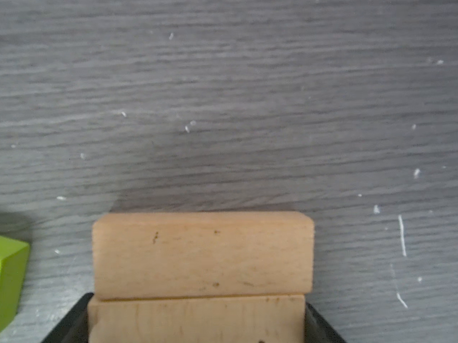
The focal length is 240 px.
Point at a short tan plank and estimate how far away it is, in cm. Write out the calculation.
Position in the image: (221, 333)
Edges: (89, 336), (303, 333)
Size in pixels = √((303 - 89)² + (336 - 333)²) = 214 px
Actual size ≈ 7.0 cm
Distance = focal length × actual size / size in pixels = 240 × 7.0 / 214 = 7.9 cm
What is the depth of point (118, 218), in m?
0.083
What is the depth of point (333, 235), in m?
0.098
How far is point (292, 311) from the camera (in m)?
0.081
